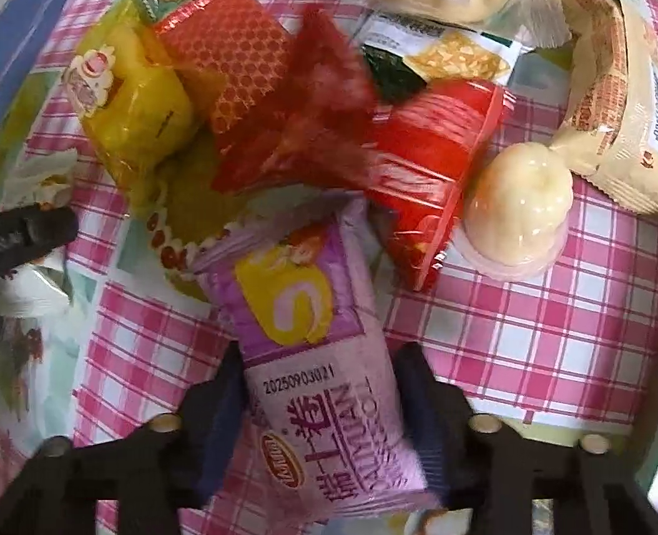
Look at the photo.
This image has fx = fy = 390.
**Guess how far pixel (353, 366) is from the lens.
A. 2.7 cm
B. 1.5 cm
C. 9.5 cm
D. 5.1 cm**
C. 9.5 cm

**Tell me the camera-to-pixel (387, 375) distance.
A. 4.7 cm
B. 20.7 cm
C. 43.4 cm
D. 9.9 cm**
D. 9.9 cm

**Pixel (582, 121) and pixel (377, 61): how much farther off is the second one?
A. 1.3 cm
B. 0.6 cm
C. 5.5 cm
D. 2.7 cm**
D. 2.7 cm

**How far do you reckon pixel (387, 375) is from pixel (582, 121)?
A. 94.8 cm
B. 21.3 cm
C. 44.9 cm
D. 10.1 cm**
D. 10.1 cm

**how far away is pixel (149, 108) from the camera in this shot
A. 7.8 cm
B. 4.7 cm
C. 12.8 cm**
C. 12.8 cm

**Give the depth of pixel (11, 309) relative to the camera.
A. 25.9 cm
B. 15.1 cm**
B. 15.1 cm

